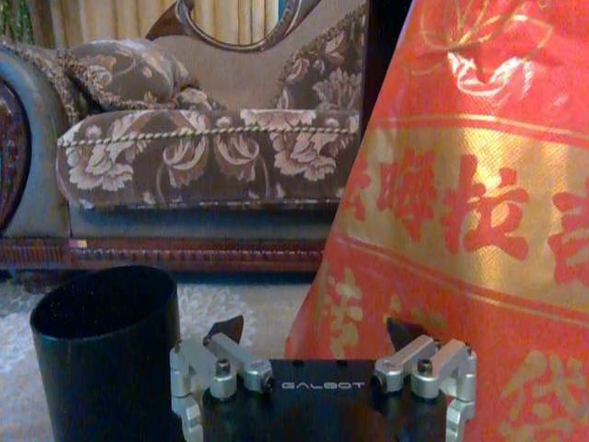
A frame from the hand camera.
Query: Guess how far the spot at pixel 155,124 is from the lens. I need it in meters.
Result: 0.901 meters or so.
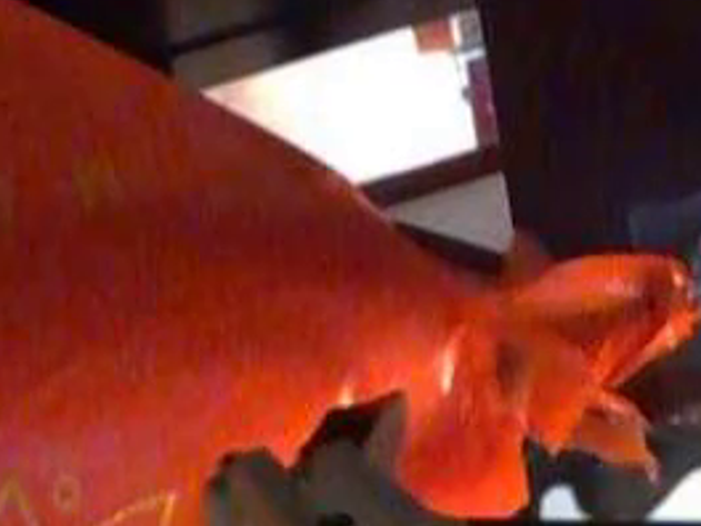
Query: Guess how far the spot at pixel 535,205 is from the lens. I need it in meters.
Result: 0.288 meters or so.
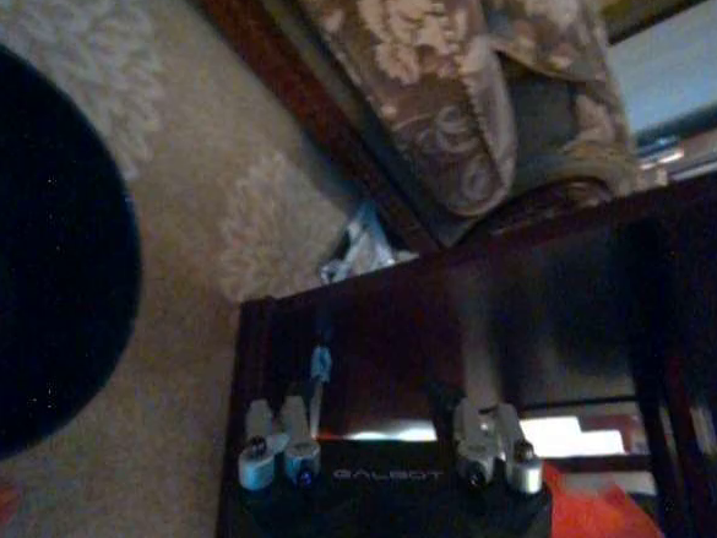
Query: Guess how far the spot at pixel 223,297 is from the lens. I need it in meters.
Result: 0.713 meters or so.
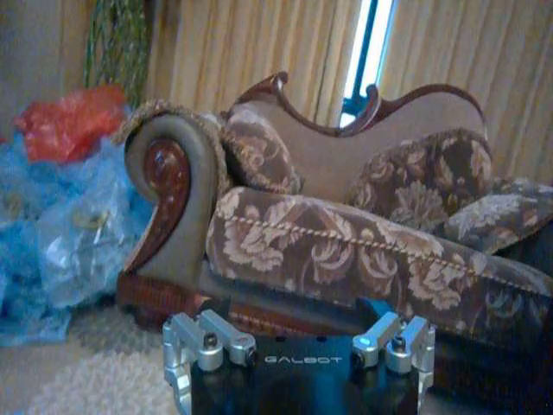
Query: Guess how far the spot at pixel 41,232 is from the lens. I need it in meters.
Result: 0.904 meters or so.
